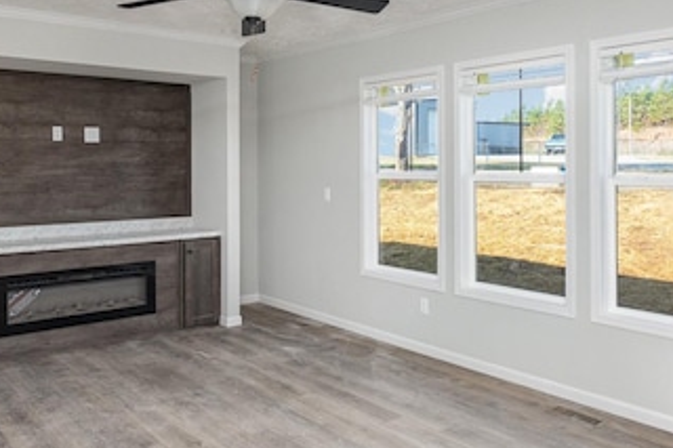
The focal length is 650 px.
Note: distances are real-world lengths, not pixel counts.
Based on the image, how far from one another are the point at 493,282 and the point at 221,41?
2994 mm

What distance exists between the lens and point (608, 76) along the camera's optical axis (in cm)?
403

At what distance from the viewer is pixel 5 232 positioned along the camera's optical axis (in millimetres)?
5088

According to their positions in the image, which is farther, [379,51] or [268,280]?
[268,280]

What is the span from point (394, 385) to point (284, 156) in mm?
2775

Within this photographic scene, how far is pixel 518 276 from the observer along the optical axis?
15.5ft

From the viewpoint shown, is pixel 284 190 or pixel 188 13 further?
pixel 284 190

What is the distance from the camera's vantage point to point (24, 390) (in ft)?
13.6

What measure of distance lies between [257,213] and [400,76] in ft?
7.74

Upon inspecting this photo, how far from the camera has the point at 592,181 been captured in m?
4.13

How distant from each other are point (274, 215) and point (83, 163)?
1997mm

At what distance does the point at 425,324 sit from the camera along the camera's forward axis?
17.0 feet

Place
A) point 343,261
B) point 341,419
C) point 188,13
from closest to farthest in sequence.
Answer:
point 341,419 < point 188,13 < point 343,261

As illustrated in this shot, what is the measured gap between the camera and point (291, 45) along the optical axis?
590 centimetres

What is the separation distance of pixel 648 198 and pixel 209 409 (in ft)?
9.52

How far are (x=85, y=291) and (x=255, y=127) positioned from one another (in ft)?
8.30

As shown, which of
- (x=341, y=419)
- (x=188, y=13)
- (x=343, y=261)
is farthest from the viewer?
(x=343, y=261)

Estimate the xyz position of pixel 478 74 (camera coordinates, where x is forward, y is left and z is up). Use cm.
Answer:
(476, -101, 110)

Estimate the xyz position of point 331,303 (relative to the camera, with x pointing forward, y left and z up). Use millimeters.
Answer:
(6031, 75, -715)

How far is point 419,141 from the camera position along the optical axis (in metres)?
5.31

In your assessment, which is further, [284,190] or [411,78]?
[284,190]

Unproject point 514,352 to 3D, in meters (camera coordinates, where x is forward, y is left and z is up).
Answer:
(4.61, -1.17, -0.85)

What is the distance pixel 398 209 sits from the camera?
5.54m
